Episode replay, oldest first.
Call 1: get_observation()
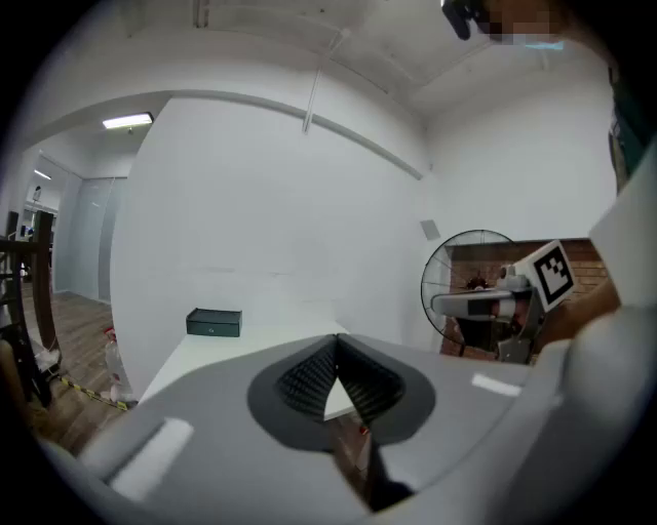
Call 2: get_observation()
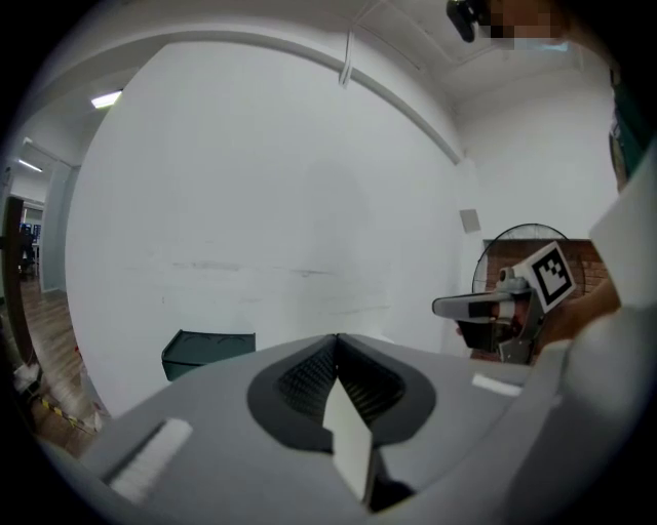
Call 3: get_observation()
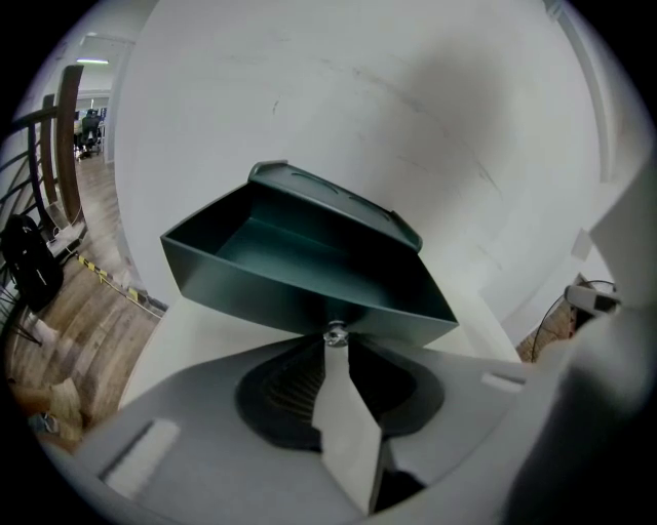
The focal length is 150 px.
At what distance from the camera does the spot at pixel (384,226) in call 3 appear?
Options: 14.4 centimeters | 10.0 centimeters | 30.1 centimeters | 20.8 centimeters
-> 20.8 centimeters
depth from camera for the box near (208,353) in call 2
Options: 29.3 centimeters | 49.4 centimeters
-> 29.3 centimeters
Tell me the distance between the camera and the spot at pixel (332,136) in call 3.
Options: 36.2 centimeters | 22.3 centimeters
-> 22.3 centimeters
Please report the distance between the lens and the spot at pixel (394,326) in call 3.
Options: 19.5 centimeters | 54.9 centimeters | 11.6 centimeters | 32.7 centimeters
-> 11.6 centimeters
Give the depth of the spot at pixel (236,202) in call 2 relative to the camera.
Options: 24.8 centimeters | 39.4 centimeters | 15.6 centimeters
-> 39.4 centimeters
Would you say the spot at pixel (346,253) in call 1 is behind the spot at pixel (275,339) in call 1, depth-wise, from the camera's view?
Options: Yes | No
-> Yes
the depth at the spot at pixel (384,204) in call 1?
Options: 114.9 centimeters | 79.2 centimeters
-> 114.9 centimeters
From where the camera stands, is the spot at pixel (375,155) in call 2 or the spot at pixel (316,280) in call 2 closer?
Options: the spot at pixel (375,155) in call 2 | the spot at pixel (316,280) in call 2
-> the spot at pixel (316,280) in call 2
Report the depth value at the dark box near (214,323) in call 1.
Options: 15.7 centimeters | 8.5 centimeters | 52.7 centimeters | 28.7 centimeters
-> 52.7 centimeters
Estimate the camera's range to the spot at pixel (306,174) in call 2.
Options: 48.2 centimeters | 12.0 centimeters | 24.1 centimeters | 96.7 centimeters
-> 48.2 centimeters
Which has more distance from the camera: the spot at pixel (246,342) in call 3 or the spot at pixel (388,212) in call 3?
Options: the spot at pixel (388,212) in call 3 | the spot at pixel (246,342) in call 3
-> the spot at pixel (388,212) in call 3
